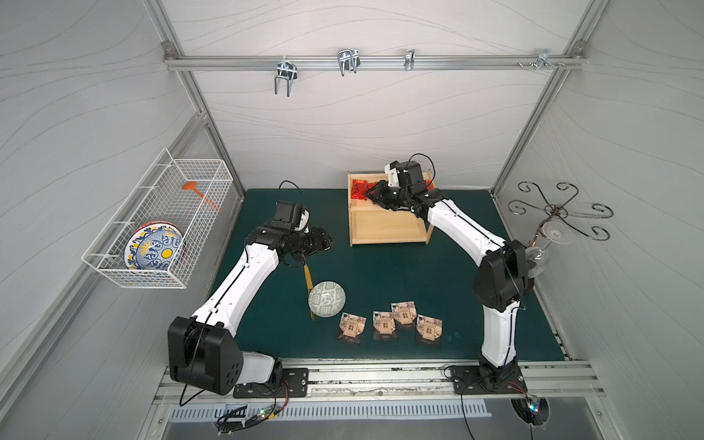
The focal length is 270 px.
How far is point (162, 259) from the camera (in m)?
0.626
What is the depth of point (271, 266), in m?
0.547
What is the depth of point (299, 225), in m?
0.670
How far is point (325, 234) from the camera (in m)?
0.750
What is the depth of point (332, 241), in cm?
80.1
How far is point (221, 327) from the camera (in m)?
0.417
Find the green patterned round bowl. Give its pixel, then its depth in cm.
(327, 298), 90.2 cm
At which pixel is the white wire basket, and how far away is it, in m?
(164, 230), 0.624 m
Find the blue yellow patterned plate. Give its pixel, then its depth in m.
(159, 245), 0.636 m
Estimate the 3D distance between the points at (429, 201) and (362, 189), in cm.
30.6
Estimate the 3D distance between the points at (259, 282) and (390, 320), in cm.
49.5
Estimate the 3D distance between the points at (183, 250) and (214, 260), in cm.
50.1
